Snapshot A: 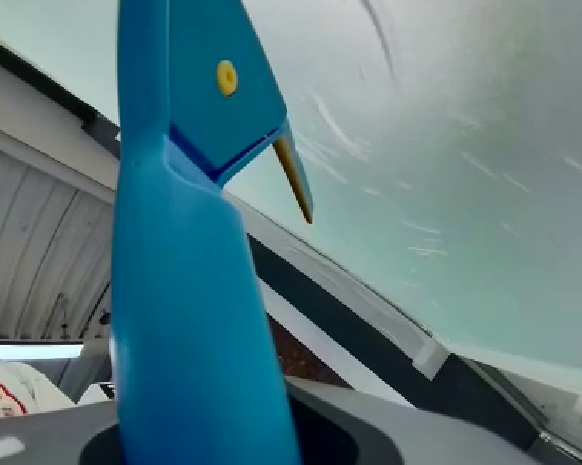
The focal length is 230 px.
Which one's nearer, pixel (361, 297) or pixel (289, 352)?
Pixel (361, 297).
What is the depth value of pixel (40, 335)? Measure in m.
1.36 meters.
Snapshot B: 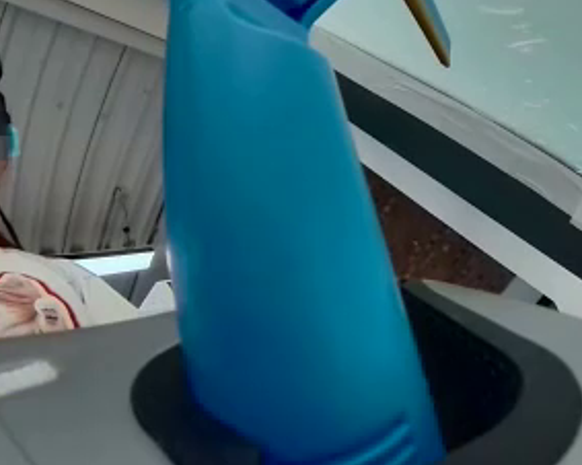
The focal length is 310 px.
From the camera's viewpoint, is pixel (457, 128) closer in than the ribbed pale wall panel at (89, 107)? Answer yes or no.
Yes.
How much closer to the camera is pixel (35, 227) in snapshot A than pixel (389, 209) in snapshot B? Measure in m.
1.42 meters.
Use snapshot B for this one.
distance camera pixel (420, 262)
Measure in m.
2.48 meters.
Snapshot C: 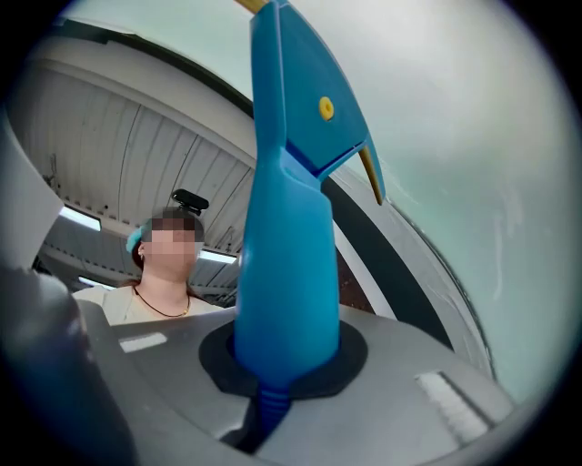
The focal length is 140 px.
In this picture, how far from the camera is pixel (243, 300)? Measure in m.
0.06 meters.
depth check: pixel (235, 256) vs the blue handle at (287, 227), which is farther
Pixel (235, 256).
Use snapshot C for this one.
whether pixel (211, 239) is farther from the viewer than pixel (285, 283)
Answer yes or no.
Yes.
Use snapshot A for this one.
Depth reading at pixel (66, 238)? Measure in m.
1.38 meters.
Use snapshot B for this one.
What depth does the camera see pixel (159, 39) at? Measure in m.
1.52 meters.
